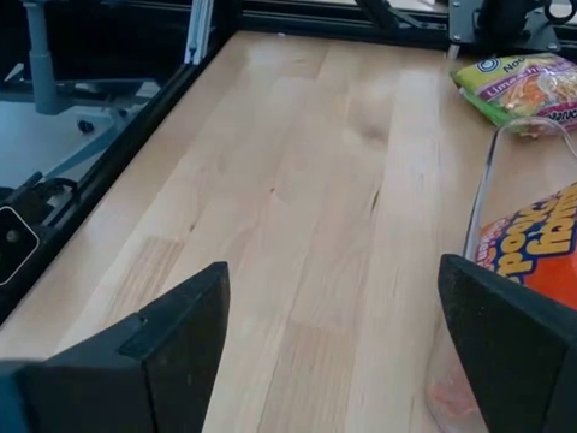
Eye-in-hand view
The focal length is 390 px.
Could you estimate how far point (149, 21) is from the camera, in millimetres?
Answer: 576mm
If I'm looking through this camera, how far away is point (355, 116), in millimetres?
Answer: 406mm
What's the depth to point (446, 369), in millimetres?
Answer: 229mm
please estimate depth for point (446, 96)
I need it in millimetres.
Answer: 425mm
If I'm looking through this camera, how far away is point (122, 172), in millimetres?
Answer: 364mm
